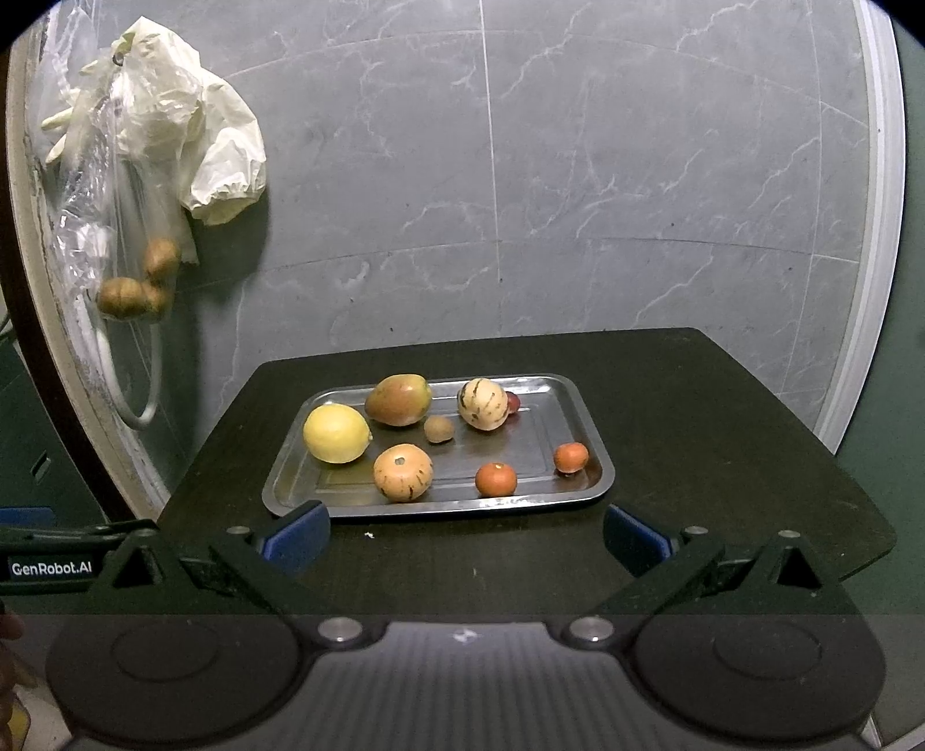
Q: Sweeping a vertical line from the image's left edge toward its right, would it reach the lemon at 336,434 before the orange at 496,478?
A: yes
Q: In image coordinates where x increases rightward, what sign, negative or positive, does the horizontal displacement from the lemon at 336,434 to the orange at 496,478 have?
A: positive
